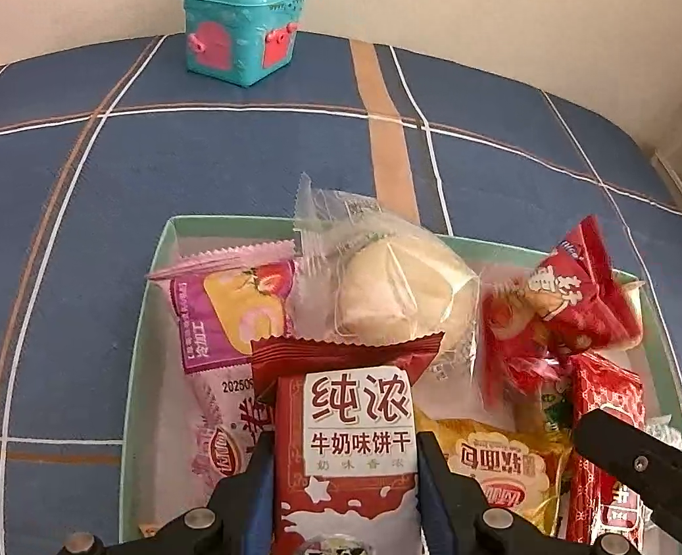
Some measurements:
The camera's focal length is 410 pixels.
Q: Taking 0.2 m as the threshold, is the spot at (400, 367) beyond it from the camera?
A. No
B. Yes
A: A.
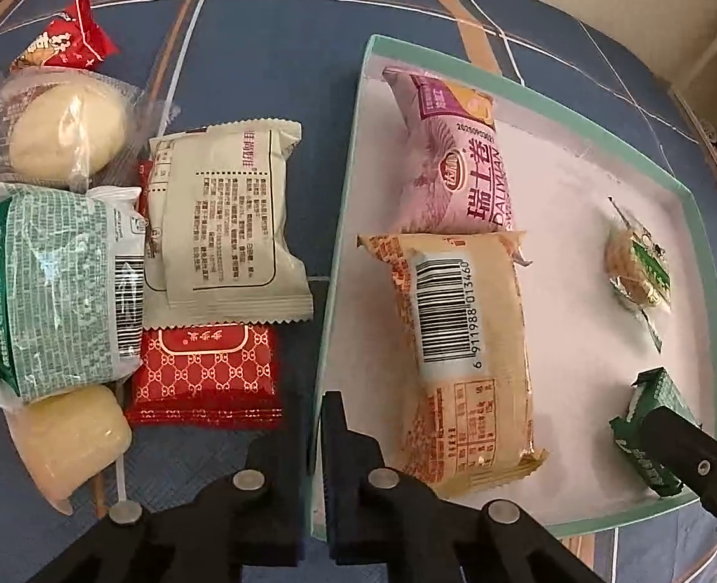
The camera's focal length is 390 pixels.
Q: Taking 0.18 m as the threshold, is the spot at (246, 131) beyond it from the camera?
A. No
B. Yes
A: A.
